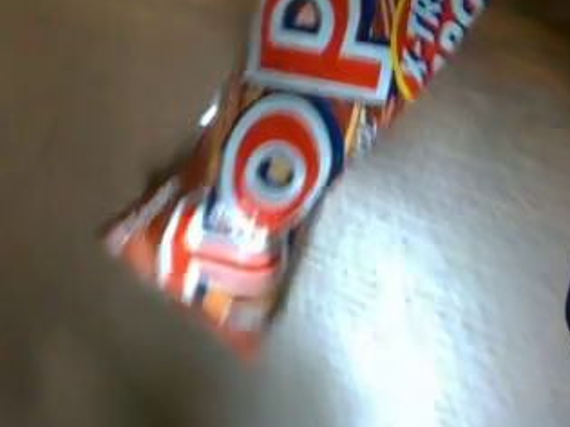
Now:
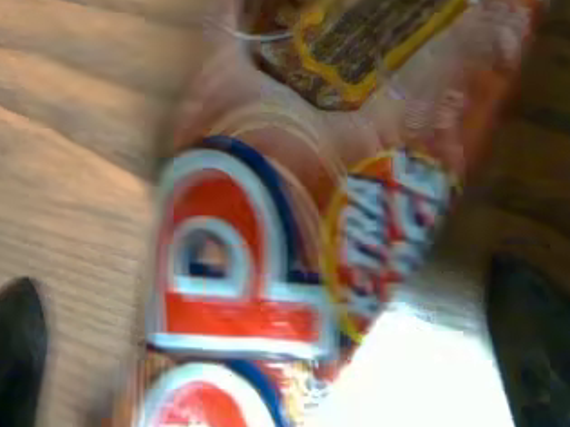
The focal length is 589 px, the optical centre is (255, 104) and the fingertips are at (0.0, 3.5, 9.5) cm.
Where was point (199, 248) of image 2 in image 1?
[298, 9]
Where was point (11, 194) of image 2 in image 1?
out of view
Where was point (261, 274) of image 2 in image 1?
[342, 33]
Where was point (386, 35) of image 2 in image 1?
out of view
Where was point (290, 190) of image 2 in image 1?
out of view
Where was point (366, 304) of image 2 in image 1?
[417, 67]
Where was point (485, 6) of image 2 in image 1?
out of view
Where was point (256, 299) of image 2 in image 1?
[334, 52]
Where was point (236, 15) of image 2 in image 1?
out of view
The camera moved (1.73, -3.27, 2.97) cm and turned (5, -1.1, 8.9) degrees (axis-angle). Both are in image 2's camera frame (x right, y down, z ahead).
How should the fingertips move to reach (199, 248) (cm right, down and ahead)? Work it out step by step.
Match in image 1: (298, 9)
Lens distortion: small
Corrected for the turn = (298, 9) rotated by (-5, 1.1, -8.9) degrees = (298, 55)
Disparity in y = 55 - 248 = -193 px
Pixels from centre = 55 - 104 = -49 px
Depth = (focal length * move down - pixels from centre * move ahead) / disparity = (589 * (-3.27) - (-49) * 2.97) / (-193) = (-1926.03 - (-145.53)) / (-193) = -1780.5 / (-193) = 9.2 cm
Right of the camera = (x - centre x) * depth / focal length = (199 - 255) * 9.2 / 589 = -0.9 cm
Down from the camera = (y - centre y) * depth / focal length = (248 - 104) * 9.2 / 589 = 2.2 cm
Offset = (right, down, depth) - fingertips = (-0.9, 2.2, 9.2) - (0.0, 3.5, 9.5) = (-0.9, -1.3, -0.3) cm
Between the fingers? maybe
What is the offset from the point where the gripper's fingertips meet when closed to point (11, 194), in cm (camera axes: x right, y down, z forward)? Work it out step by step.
Match in image 1: out of view, so can't triangulate
Depth: about 13.7 cm
Right of the camera = (x - centre x) * depth / focal length = (11 - 255) * 13.7 / 589 = -5.7 cm
Down from the camera = (y - centre y) * depth / focal length = (194 - 104) * 13.7 / 589 = 2.1 cm
Offset = (right, down, depth) - fingertips = (-5.7, 2.1, 13.7) - (0.0, 3.5, 9.5) = (-5.7, -1.4, 4.2) cm
Between the fingers? no
